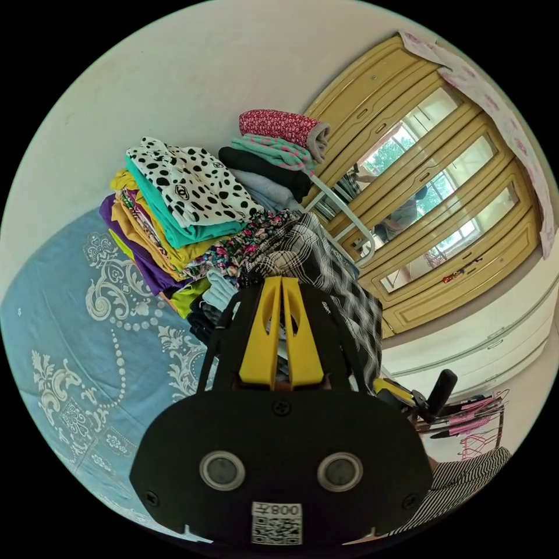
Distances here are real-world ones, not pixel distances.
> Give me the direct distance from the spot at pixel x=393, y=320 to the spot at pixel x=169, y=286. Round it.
~173 cm
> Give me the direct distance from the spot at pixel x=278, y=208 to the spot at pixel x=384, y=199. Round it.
~84 cm
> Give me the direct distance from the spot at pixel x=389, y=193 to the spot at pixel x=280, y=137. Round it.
~86 cm
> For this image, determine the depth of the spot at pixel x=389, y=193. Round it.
I'd estimate 86 cm.
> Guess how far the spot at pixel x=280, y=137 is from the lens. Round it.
Somewhere near 43 cm.
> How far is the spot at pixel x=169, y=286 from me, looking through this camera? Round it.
The camera is 30 cm from the spot at pixel x=169, y=286.
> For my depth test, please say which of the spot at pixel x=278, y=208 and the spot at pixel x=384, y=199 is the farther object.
The spot at pixel x=384, y=199 is deeper.
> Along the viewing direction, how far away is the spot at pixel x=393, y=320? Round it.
About 136 cm.
